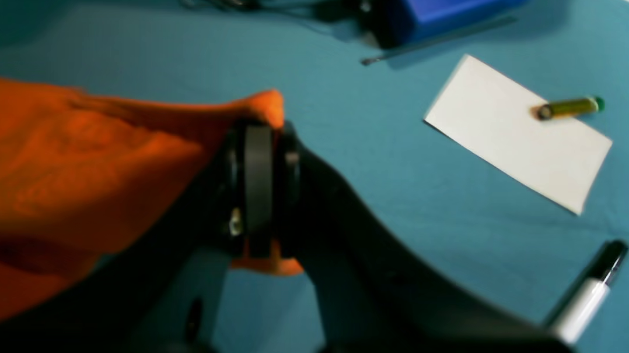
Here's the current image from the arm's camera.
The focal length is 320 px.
At its longest, the white card measures roughly 14.1 centimetres.
